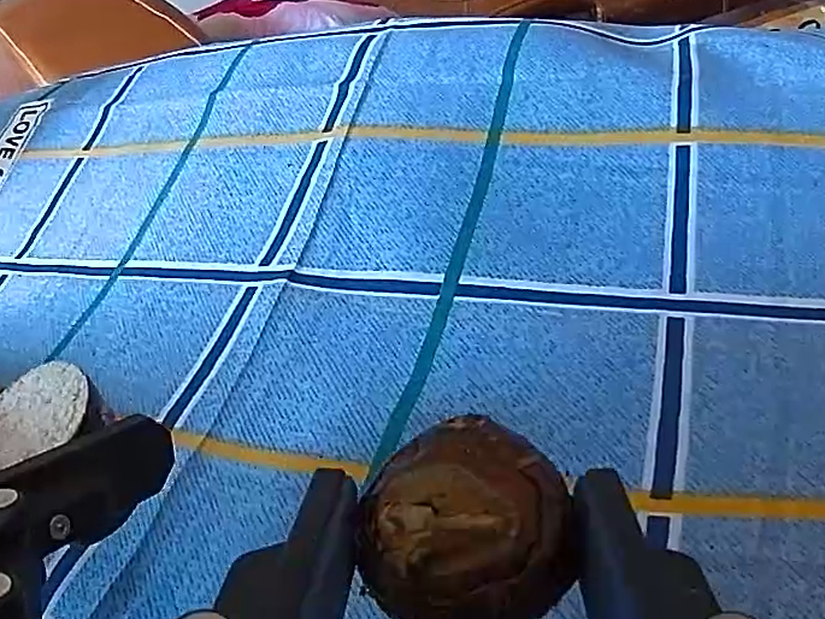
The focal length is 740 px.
Prompt: Would you mind estimating how wide the dark brown round fruit @ [470, 544] is?
Response: 35 millimetres.

Prompt: Compute the depth of the dark brown round fruit @ [470, 544] in camera coordinates.
Response: 105 millimetres.

